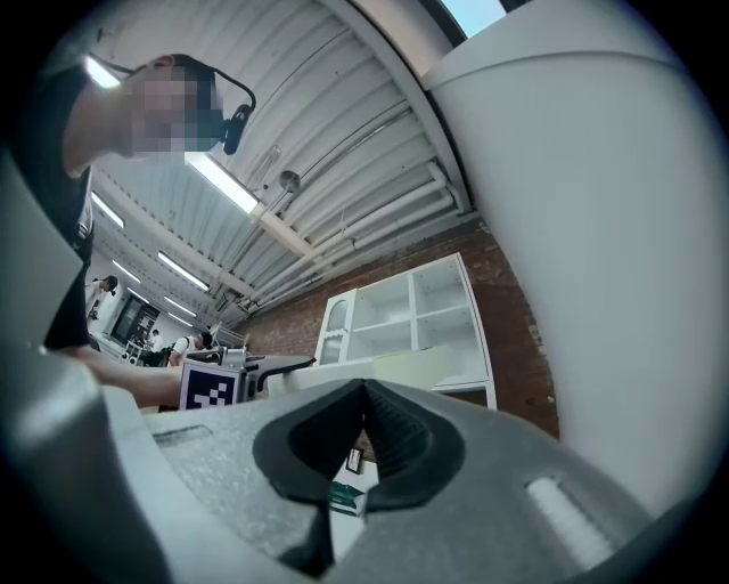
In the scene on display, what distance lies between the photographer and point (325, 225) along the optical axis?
6.719ft

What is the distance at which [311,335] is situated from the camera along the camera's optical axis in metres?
1.921

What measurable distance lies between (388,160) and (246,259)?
2794 mm

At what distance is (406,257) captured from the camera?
1643 millimetres

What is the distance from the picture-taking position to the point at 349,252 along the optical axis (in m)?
1.801

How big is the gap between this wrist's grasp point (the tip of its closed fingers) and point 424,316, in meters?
0.795

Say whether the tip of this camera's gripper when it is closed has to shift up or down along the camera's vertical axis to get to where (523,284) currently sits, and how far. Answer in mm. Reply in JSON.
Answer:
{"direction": "up", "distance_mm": 102}

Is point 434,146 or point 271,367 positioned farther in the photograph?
point 434,146

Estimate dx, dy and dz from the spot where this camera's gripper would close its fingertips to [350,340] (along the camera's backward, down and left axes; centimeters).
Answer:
(-94.2, 24.3, 8.4)

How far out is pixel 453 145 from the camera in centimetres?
106.7

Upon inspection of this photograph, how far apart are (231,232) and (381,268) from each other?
93.12 inches

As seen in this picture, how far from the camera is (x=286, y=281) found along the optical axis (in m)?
2.543

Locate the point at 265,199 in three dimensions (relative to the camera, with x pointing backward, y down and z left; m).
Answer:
(-1.760, -1.126, 1.187)

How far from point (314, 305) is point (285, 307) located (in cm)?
95.4

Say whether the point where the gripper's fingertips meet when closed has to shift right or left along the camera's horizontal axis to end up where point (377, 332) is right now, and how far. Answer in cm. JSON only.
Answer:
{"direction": "right", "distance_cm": 8.5}

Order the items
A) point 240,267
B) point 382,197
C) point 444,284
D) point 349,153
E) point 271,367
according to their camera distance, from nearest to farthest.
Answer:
point 271,367
point 444,284
point 349,153
point 382,197
point 240,267

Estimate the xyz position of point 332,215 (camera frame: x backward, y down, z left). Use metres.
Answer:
(-1.896, -0.908, 0.383)

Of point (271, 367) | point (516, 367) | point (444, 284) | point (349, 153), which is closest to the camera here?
point (271, 367)

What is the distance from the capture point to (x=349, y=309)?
3.908 ft

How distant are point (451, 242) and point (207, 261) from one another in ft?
13.624

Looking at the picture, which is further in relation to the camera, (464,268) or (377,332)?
(377,332)

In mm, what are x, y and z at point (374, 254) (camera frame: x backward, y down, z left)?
(-1874, -418, -102)

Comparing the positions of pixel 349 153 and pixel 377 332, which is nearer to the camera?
pixel 377 332

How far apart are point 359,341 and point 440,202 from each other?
49.00 inches

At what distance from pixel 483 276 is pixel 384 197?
1252 millimetres

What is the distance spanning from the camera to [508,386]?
66.6cm

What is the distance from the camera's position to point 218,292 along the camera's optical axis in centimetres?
369.2
